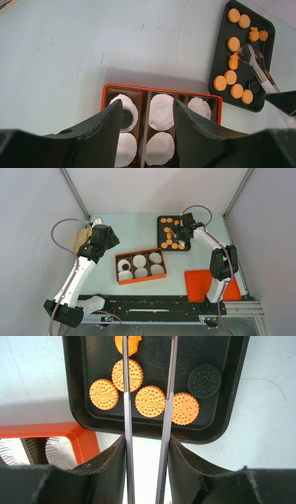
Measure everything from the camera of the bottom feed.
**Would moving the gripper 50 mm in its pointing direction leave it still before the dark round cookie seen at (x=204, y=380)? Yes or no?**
yes

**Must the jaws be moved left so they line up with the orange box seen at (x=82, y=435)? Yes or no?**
yes

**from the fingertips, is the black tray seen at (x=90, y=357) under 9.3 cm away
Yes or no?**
no

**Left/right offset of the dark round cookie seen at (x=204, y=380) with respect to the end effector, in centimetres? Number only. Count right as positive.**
7.7

